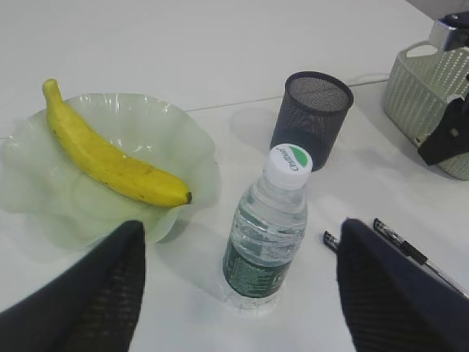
[request] Ignoring the half of the frame that the banana is missing from, which half remains to look at, right or left?
[reply] left
[request] To keep the banana in the shot while discarding one half, left or right, which half goes?
[reply] right
[request] If the image were rotated by two quarter turns, would the pale green plate near (x=74, y=209) sit on the left or right?
[reply] right
[request] After a quarter turn to the left, which edge would the pale green plate near (x=74, y=209) be closer to, the bottom or top?
[reply] bottom
